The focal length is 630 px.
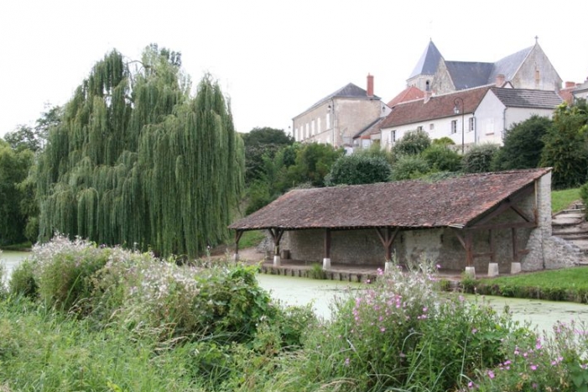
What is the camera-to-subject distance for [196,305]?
629 cm

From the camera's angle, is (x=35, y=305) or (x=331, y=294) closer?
(x=35, y=305)

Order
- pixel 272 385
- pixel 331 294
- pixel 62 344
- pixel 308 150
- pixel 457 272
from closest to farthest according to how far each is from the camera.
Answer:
1. pixel 272 385
2. pixel 62 344
3. pixel 331 294
4. pixel 457 272
5. pixel 308 150

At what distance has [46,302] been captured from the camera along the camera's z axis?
25.8ft

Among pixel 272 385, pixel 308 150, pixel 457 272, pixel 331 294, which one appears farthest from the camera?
pixel 308 150

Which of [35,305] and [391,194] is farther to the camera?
[391,194]

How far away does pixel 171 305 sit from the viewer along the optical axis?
6194 mm

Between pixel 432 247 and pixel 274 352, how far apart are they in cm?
1507

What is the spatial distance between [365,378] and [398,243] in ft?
55.4

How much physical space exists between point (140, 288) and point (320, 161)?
2851 cm

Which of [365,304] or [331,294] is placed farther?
[331,294]

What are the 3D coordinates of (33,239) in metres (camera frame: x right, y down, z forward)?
(-13.30, 2.22, 32.36)

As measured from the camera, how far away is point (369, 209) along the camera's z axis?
20.4 m

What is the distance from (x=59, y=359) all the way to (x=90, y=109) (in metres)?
17.1

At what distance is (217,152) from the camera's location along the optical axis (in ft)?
64.5

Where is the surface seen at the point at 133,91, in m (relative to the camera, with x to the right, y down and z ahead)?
(-5.30, -3.44, 21.00)

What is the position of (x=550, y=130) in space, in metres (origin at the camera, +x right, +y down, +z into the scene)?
(10.16, -2.59, 25.02)

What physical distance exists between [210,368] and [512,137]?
23861 millimetres

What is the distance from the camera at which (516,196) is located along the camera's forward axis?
17.6 meters

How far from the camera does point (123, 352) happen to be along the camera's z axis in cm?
537

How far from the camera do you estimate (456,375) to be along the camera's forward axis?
4738 millimetres

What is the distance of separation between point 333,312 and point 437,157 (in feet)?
84.4

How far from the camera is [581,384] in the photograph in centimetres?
377
